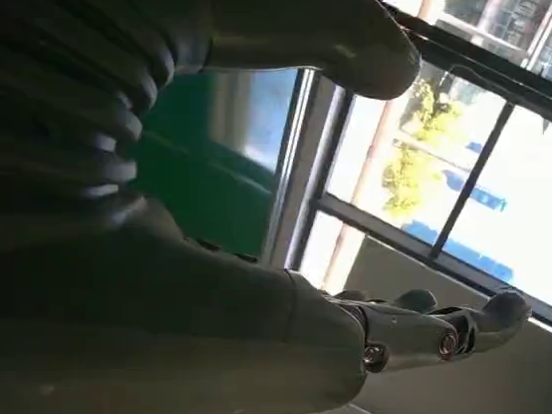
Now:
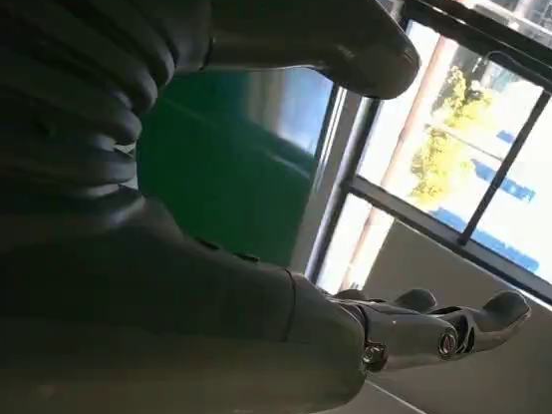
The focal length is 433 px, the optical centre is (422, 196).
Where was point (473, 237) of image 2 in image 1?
[445, 250]
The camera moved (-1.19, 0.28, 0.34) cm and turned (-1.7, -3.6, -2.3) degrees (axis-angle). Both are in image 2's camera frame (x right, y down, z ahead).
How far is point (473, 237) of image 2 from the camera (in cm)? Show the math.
In image 1: (445, 250)
Lens distortion: small
Without the rotation = (445, 250) rotated by (1.7, 3.6, 2.3) degrees = (470, 239)
Disparity in x = 470 - 473 = -3 px, too small to triangulate
Depth by eye ≈ 297.8 cm
